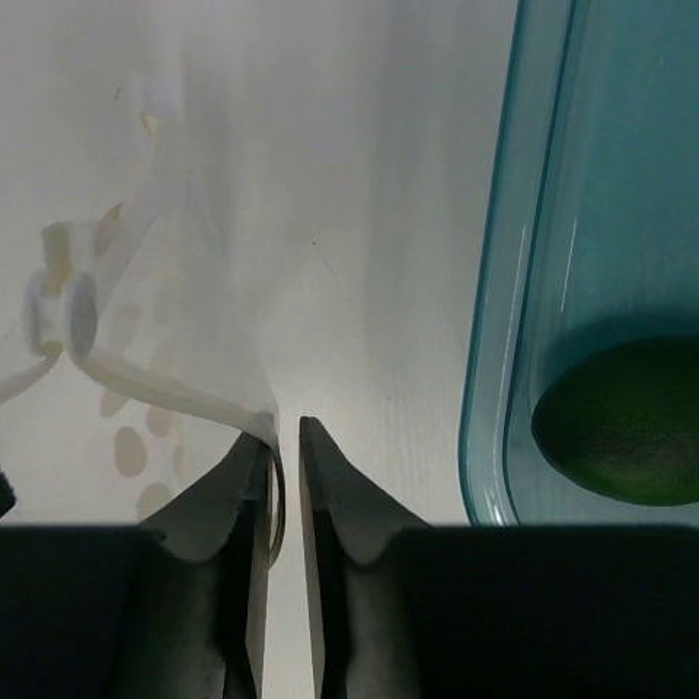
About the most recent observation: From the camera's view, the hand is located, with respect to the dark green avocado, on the left.
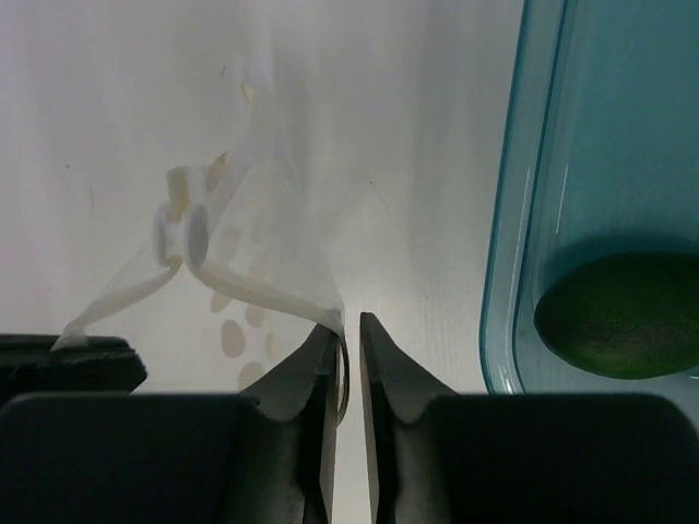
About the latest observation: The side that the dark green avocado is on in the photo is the right.
